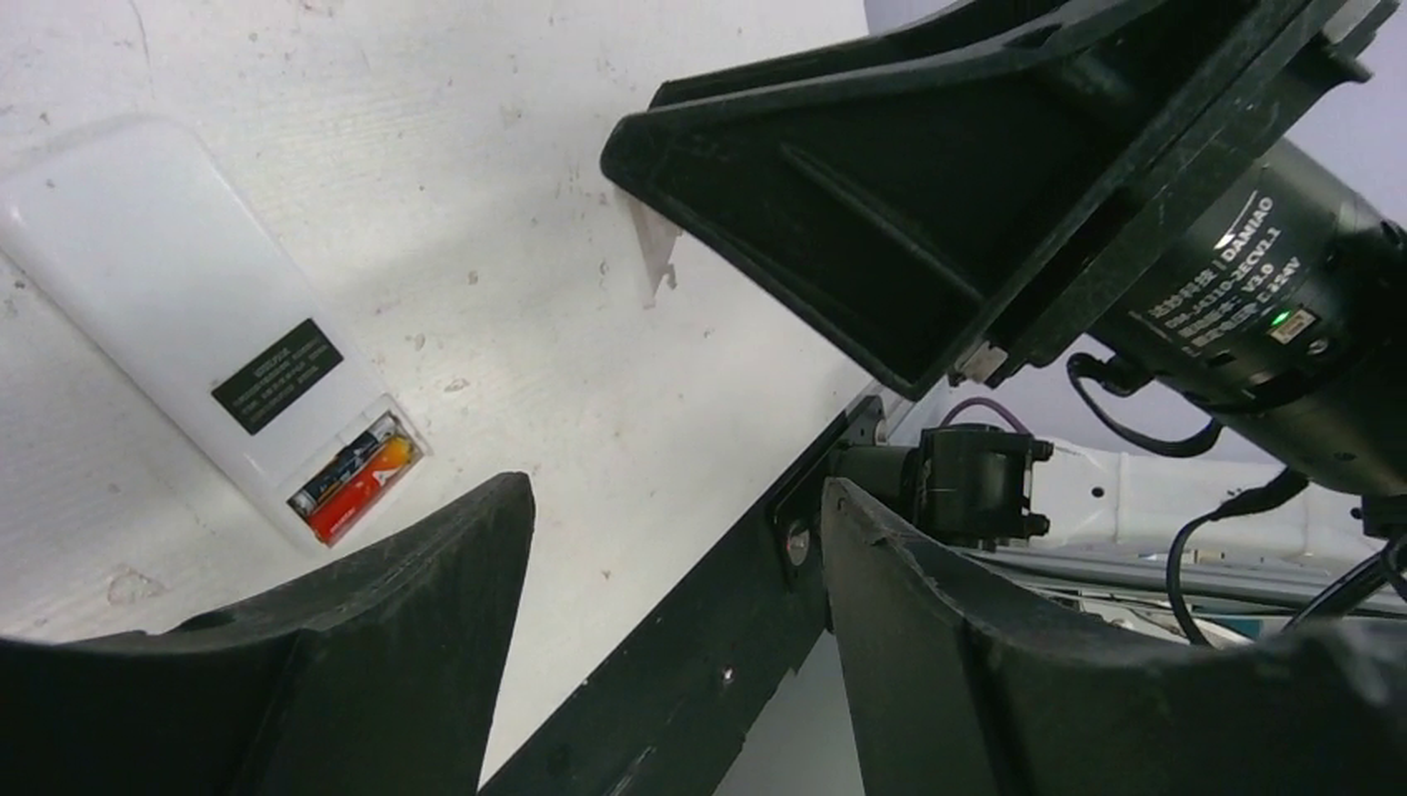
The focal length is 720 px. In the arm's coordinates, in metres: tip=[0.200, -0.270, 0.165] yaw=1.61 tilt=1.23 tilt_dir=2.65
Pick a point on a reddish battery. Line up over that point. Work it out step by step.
Reddish battery: at (334, 514)
Going straight down, the gripper lands at: (326, 472)
Gap right in the picture: about 0.004 m
Gap up in the picture: about -0.014 m
Picture right, in the arm's axes = (cos(yaw), sin(yaw)) = (cos(1.61), sin(1.61)) = (-0.039, 0.999)
Picture up, in the arm's axes = (-sin(yaw), cos(yaw)) = (-0.999, -0.039)
Move = gap right * picture right + gap up * picture up = 0.004 * (-0.039, 0.999) + (-0.014) * (-0.999, -0.039) = (0.014, 0.005) m
Goal = tip + move = (0.200, -0.270) + (0.014, 0.005) = (0.214, -0.265) m
Distance to move = sqrt(0.014^2 + 0.005^2) = 0.015 m
Lined up already (within 0.02 m)? 0.015 < 0.02, so yes
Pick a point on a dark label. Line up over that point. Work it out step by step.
Dark label: at (256, 393)
Going straight down, the gripper lands at: (326, 472)
Gap right in the picture: about -0.023 m
Gap up in the picture: about 0.023 m
Picture right, in the arm's axes = (cos(yaw), sin(yaw)) = (cos(1.61), sin(1.61)) = (-0.039, 0.999)
Picture up, in the arm's axes = (-sin(yaw), cos(yaw)) = (-0.999, -0.039)
Move = gap right * picture right + gap up * picture up = -0.023 * (-0.039, 0.999) + 0.023 * (-0.999, -0.039) = (-0.022, -0.024) m
Goal = tip + move = (0.200, -0.270) + (-0.022, -0.024) = (0.178, -0.294) m
Distance to move = sqrt((-0.022)^2 + (-0.024)^2) = 0.033 m
Lined up already (within 0.02 m)? 0.033 >= 0.02, so no
